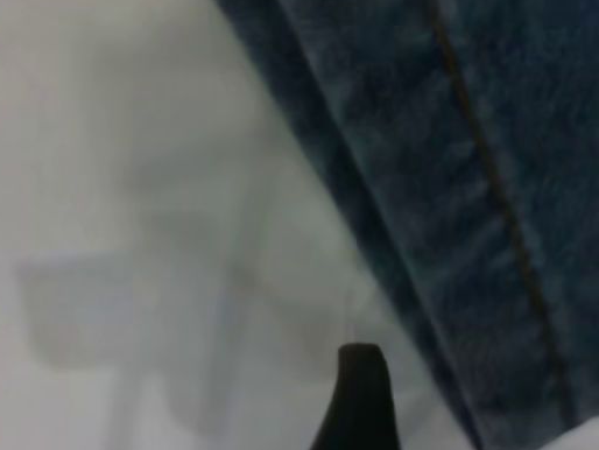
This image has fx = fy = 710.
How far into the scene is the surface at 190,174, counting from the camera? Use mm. About 113 millimetres from the camera.
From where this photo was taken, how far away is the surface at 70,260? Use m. Approximately 0.119 metres.
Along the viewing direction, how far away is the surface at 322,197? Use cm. It's about 11.7 centimetres away.
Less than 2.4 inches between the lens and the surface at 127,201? No
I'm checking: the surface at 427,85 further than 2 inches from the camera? Yes
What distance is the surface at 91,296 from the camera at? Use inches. It's roughly 4.9 inches from the lens.
